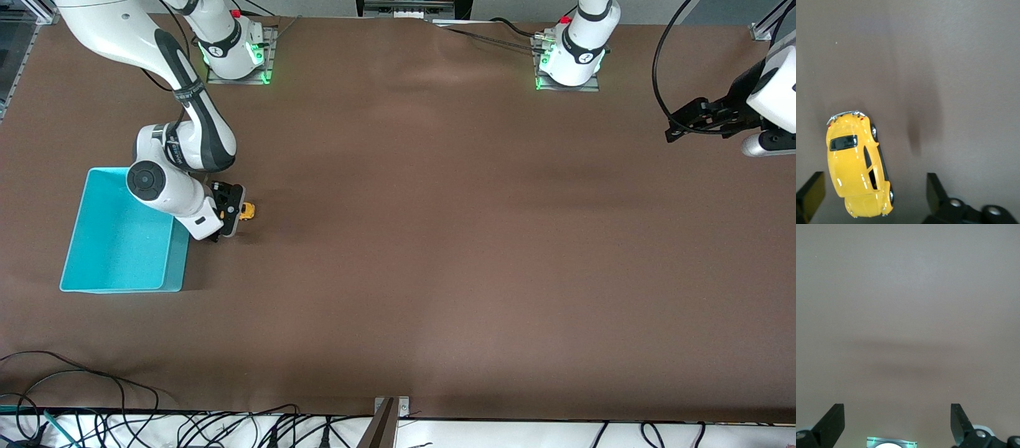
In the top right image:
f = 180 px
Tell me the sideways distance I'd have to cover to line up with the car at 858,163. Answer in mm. 15 mm to the left
